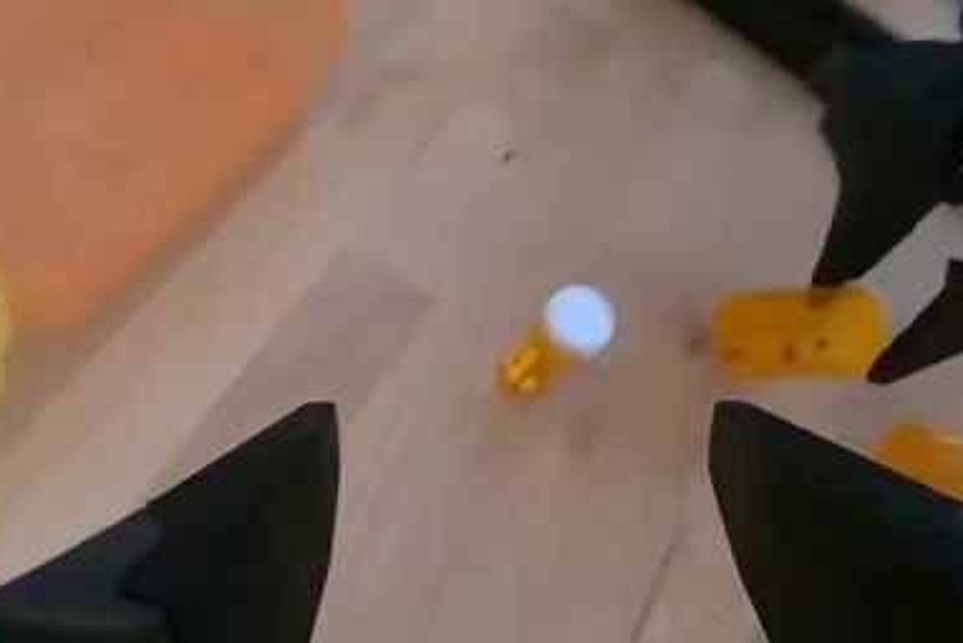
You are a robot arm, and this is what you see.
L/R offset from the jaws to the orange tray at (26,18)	Left by 20 cm
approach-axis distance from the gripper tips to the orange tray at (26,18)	28 cm
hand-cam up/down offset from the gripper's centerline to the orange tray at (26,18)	Up by 5 cm
